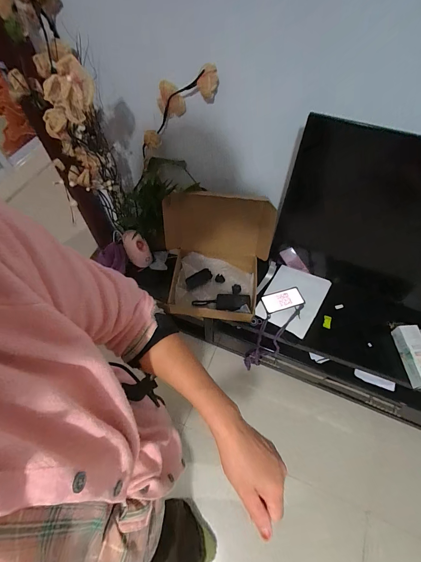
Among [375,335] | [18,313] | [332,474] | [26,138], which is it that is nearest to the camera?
[18,313]

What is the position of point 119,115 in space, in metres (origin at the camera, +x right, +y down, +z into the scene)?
(-0.336, -0.612, 1.037)

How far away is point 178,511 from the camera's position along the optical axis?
944 millimetres

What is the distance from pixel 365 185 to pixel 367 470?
1.180m

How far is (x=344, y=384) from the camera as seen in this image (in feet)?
3.790

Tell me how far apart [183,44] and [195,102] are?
0.801 ft

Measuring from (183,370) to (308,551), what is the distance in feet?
3.868

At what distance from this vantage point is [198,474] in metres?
1.159

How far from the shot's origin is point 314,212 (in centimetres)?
116.4

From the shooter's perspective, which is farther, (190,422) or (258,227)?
(190,422)

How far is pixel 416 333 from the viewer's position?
3.242ft

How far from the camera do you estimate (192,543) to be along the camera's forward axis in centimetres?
91.2

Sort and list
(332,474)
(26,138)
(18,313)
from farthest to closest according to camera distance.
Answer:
(26,138)
(332,474)
(18,313)

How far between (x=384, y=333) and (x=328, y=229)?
462 millimetres

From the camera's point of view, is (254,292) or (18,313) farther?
(254,292)

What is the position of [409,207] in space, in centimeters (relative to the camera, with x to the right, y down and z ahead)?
(74.9, -27.7, 105.3)

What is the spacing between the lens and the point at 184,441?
120.9cm

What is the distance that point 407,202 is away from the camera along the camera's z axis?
104.7 centimetres

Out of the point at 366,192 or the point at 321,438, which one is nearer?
the point at 366,192

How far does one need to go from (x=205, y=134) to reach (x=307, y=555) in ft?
5.071

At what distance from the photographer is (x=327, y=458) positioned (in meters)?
1.191

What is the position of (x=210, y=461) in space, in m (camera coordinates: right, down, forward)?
(-0.001, 0.756, 1.170)

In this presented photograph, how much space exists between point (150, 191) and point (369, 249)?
0.921 metres
